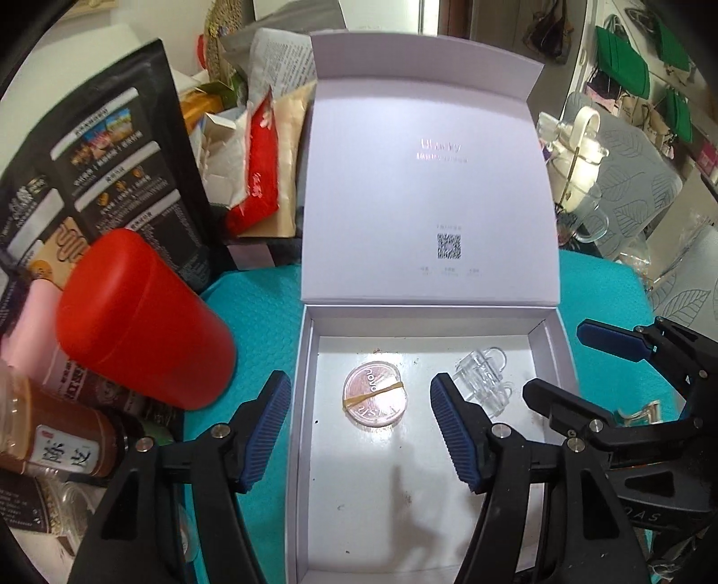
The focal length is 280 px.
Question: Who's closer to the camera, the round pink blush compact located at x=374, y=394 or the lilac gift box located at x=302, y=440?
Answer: lilac gift box

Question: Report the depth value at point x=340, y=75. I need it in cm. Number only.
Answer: 19.8

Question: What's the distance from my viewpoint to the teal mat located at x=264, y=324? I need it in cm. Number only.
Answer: 25.7

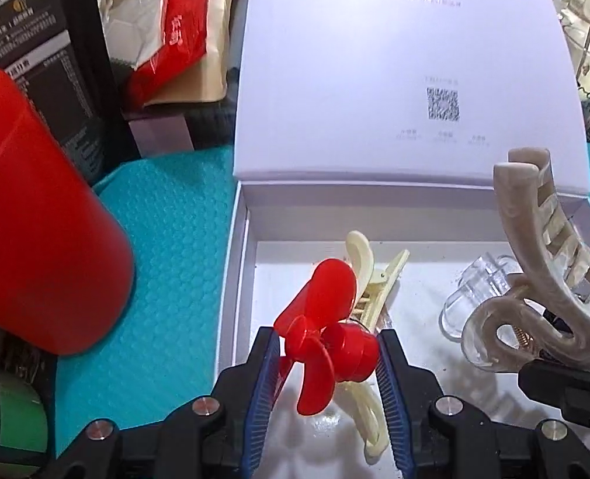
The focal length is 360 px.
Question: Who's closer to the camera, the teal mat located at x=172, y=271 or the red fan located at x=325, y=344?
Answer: red fan

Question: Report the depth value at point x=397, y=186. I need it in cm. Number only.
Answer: 17.9

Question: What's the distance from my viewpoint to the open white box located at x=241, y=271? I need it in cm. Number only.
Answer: 17.7

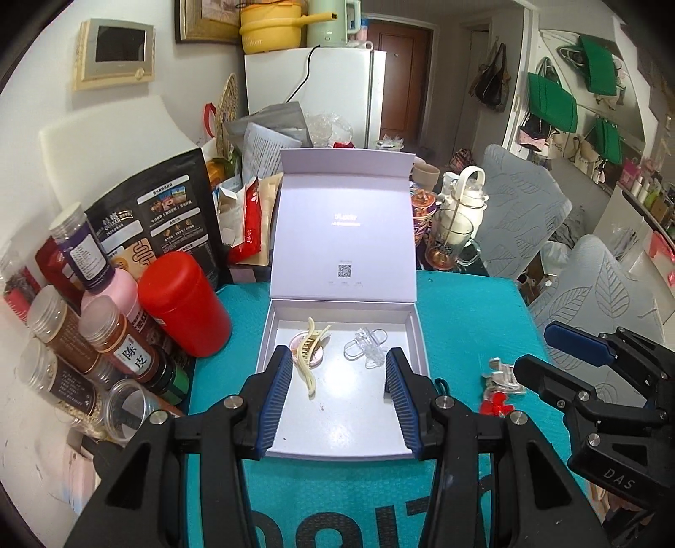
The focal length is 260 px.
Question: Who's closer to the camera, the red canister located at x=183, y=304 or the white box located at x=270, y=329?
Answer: red canister

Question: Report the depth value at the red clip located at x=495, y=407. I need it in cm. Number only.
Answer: 29.3

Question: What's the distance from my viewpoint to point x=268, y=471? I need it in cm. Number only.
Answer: 26.2

